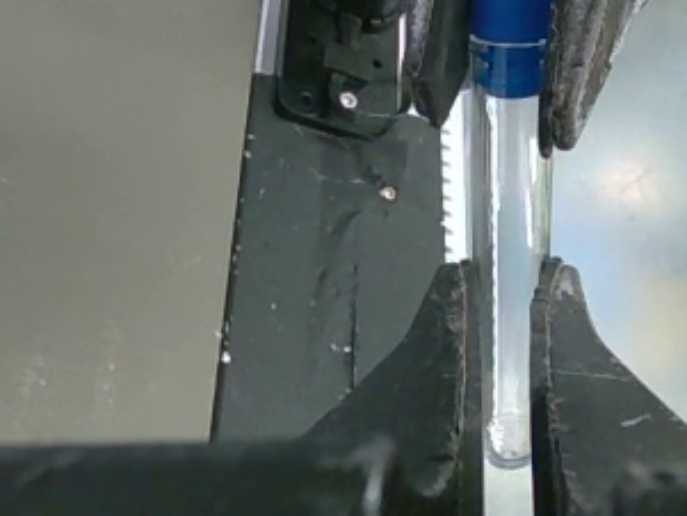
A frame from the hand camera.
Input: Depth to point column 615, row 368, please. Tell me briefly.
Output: Point column 615, row 368 sits 96 millimeters from the camera.
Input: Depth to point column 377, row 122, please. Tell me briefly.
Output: Point column 377, row 122 sits 484 millimeters from the camera.
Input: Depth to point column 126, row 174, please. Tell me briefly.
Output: Point column 126, row 174 sits 414 millimeters from the camera.
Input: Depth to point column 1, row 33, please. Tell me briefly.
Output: Point column 1, row 33 sits 409 millimeters from the camera.
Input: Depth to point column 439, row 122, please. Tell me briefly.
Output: Point column 439, row 122 sits 129 millimeters from the camera.
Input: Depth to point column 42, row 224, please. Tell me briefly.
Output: Point column 42, row 224 sits 388 millimeters from the camera.
